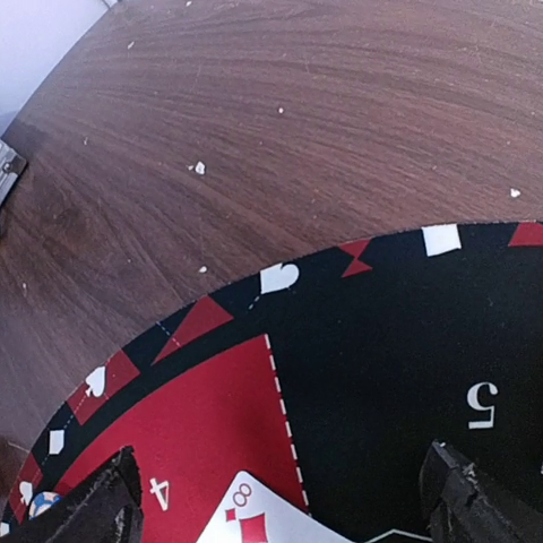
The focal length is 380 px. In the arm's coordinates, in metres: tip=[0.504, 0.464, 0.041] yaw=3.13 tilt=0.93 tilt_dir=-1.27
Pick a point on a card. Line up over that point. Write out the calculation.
Card: pixel (251, 515)
Going straight down, the gripper lands at: (306, 469)
Error right in the image ≈ -0.019 m
Error up in the image ≈ -0.016 m
Image right, in the arm's axes = (cos(yaw), sin(yaw)) = (cos(3.13), sin(3.13)) = (-1.000, 0.012)
Image up, in the arm's axes = (-sin(yaw), cos(yaw)) = (-0.012, -1.000)
Move = error right × image right + error up × image up = -0.019 × (-1.000, 0.012) + (-0.016) × (-0.012, -1.000) = (0.019, 0.016) m
Target = tip + move = (0.504, 0.464) + (0.019, 0.016) = (0.523, 0.480) m
Length of the move = √(0.019² + 0.016²) = 0.025 m
Lined up to begin with (within 0.02 m)? 0.025 ≥ 0.02, so no
